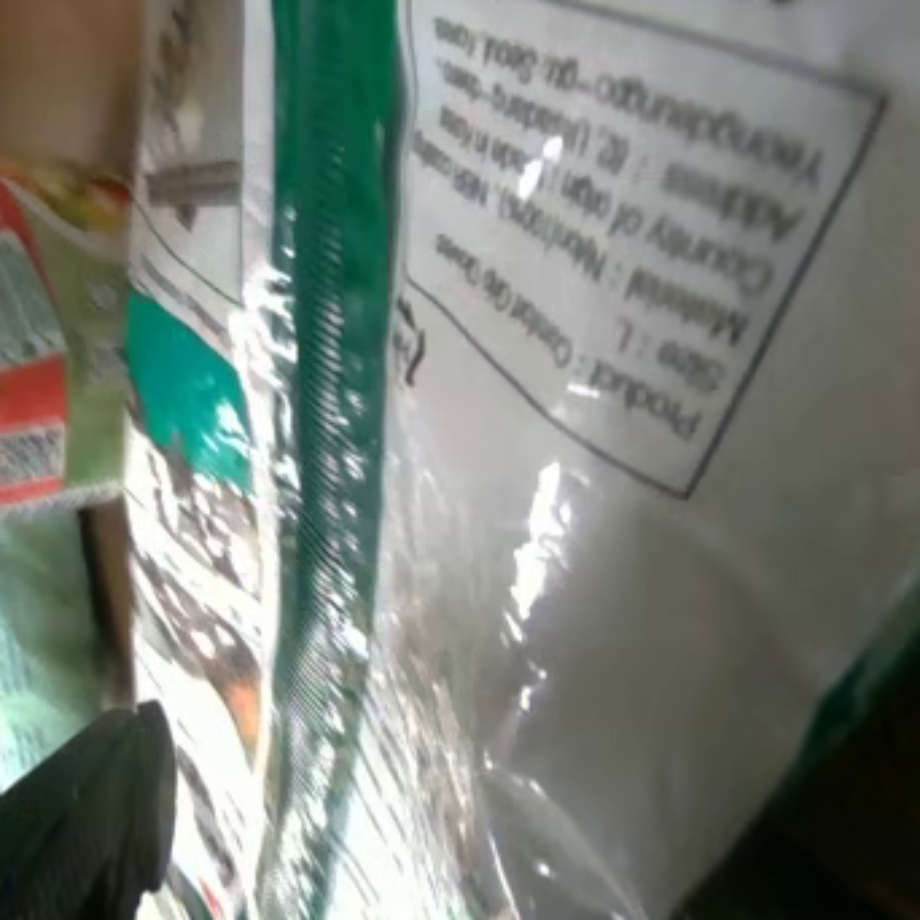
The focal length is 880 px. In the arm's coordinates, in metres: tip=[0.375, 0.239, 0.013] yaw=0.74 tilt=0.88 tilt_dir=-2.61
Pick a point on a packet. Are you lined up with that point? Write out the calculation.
Packet: at (749, 254)
Where the gripper would land if it went straight down: (433, 733)
Error right in the image ≈ 0.030 m
Error up in the image ≈ 0.055 m
Image right, in the arm's axes = (cos(yaw), sin(yaw)) = (cos(0.74), sin(0.74)) = (0.738, 0.674)
Image up, in the arm's axes = (-sin(yaw), cos(yaw)) = (-0.674, 0.738)
Move = error right × image right + error up × image up = 0.030 × (0.738, 0.674) + 0.055 × (-0.674, 0.738) = (-0.015, 0.061) m
New position = tip + move = (0.375, 0.239) + (-0.015, 0.061) = (0.360, 0.300) m
Length of the move = √((-0.015)² + 0.061²) = 0.063 m
Lined up (within 0.02 m)? 0.063 ≥ 0.02, so no
